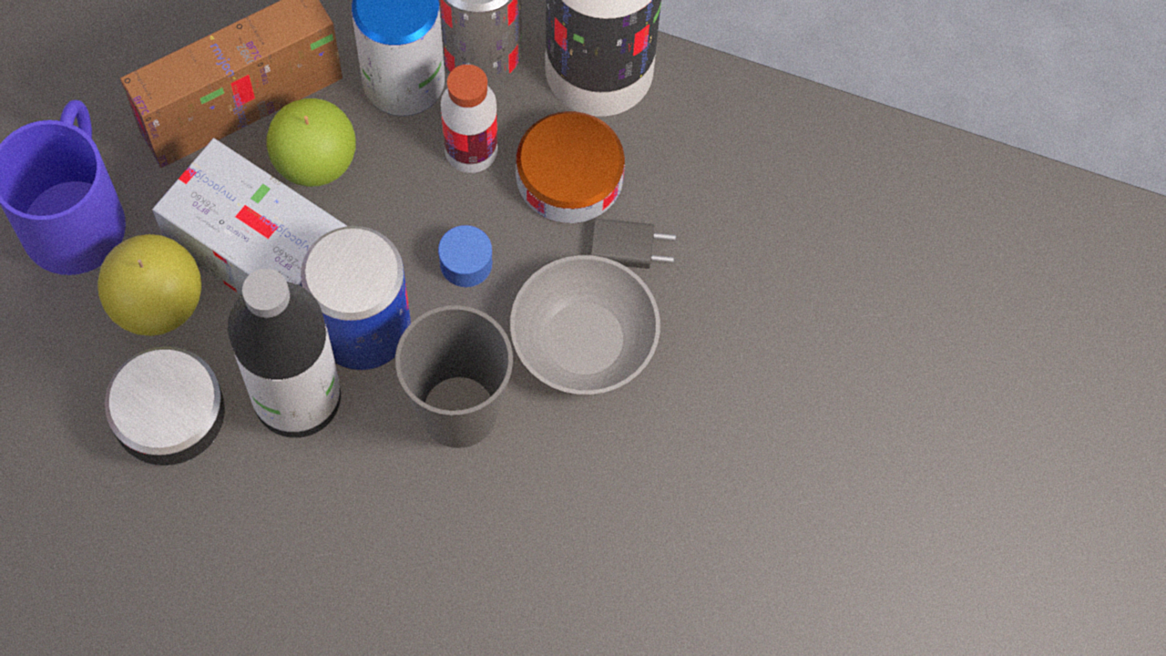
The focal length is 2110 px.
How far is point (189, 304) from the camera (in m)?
1.576
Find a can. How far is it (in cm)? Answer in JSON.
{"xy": [569, 167], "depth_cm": 163.6}
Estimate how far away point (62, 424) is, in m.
1.584
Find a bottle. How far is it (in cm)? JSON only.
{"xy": [284, 355], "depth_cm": 144.3}
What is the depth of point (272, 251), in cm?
156.9
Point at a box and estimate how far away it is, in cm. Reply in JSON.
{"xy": [233, 77], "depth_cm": 160.6}
